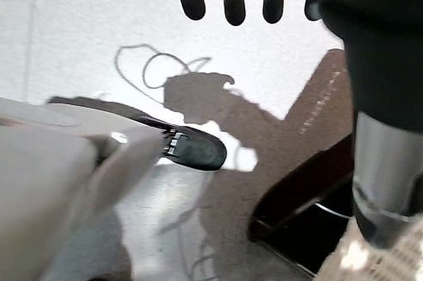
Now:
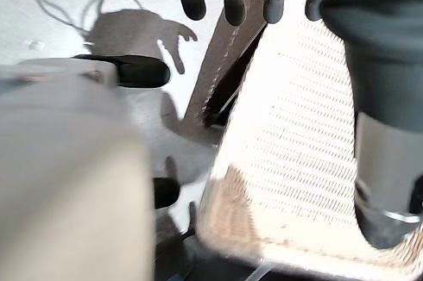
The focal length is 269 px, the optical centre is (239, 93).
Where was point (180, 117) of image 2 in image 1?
[222, 216]
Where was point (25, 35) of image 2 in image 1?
[97, 86]
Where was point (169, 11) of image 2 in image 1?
[242, 92]
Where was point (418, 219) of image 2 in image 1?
on the gripper
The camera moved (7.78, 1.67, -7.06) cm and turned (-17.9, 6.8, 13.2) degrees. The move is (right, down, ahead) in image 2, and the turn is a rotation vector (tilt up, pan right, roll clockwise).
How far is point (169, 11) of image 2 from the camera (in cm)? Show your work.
In image 1: (242, 92)
Lens distortion: small
With the camera's turn undone = (242, 92) rotated by (17.9, -6.8, -13.2) degrees = (199, 9)
Shift in x = 199 - 169 = 30 px
Pixels from centre = 199 - 239 = -40 px
Depth = (focal length · move right - pixels from centre · move ahead) / shift = (269 · 7.78 - (-40) · (-7.06)) / 30 = (2092.82 - 282.4) / 30 = 1810.42 / 30 = 60.3 cm
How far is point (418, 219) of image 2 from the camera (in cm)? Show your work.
In image 1: it moves with the camera, so can't triangulate
Depth ≈ 7.9 cm
